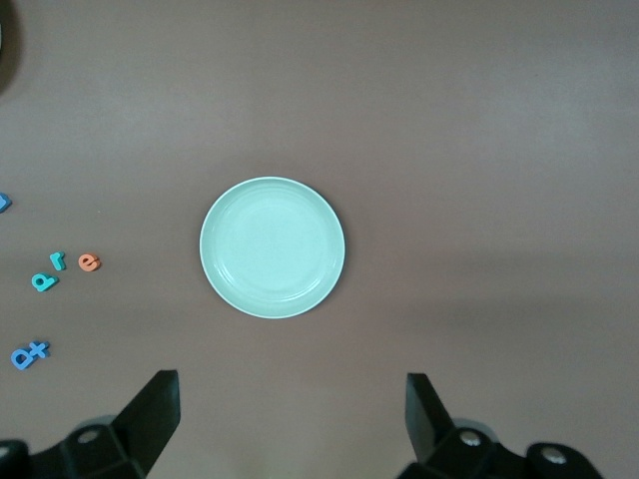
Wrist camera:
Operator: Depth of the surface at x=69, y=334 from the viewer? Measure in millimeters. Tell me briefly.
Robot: The surface at x=69, y=334 lies at roughly 590 mm from the camera.
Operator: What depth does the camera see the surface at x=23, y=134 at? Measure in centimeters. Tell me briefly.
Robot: The range from the camera to the surface at x=23, y=134 is 53 cm.
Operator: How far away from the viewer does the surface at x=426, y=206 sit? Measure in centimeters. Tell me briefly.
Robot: In camera coordinates, the surface at x=426, y=206 has a depth of 54 cm.
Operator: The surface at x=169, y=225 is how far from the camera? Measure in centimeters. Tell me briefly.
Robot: The camera sees the surface at x=169, y=225 at a depth of 55 cm.
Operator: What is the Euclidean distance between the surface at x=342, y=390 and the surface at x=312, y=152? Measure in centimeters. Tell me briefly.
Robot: As the crow flies, the surface at x=342, y=390 to the surface at x=312, y=152 is 36 cm.
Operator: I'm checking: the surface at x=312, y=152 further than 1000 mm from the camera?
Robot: No
